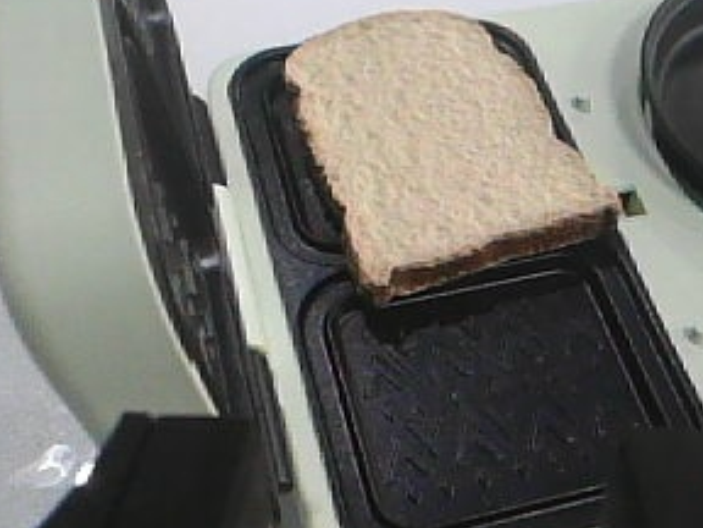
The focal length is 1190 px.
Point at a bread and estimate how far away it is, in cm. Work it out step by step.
Location: (452, 179)
Edges: (325, 182), (543, 102)
Size in pixels = √((543 - 325)² + (182 - 102)²) = 232 px
Real size ≈ 9.9 cm
Depth = focal length · real size / size in pixels = 1190 · 9.9 / 232 = 50.8 cm
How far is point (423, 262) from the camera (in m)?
0.442
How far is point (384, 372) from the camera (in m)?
0.436
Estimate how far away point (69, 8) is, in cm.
27.3
